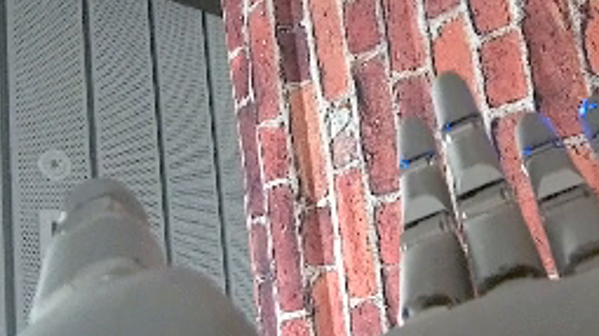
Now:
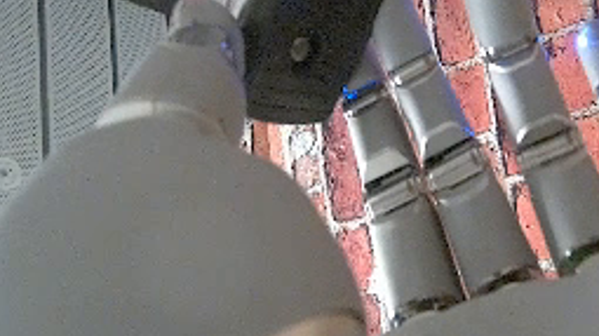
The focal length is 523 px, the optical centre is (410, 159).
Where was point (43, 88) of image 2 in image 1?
[88, 83]
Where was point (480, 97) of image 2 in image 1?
[516, 64]
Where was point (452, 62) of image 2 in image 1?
[487, 30]
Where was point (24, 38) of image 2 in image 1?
[70, 36]
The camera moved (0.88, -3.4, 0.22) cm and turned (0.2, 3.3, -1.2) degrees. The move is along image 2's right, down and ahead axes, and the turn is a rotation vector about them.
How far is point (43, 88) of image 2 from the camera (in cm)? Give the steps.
In image 1: (88, 83)
Lens distortion: small
Without the rotation = (88, 83) rotated by (-0.2, -3.3, 1.2) degrees = (47, 75)
Shift in y = 75 - 88 = -13 px
Pixels from centre = 75 - 159 = -84 px
Depth = (focal length * move down - pixels from centre * move ahead) / shift = (523 * (-3.4) - (-84) * 0.22) / (-13) = (-1778.2 - (-18.48)) / (-13) = -1759.72 / (-13) = 135.4 cm
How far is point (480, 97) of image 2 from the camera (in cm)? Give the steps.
In image 1: (516, 64)
Lens distortion: small, but non-square pixels can throw off triangulation
Estimated depth ~ 67.2 cm
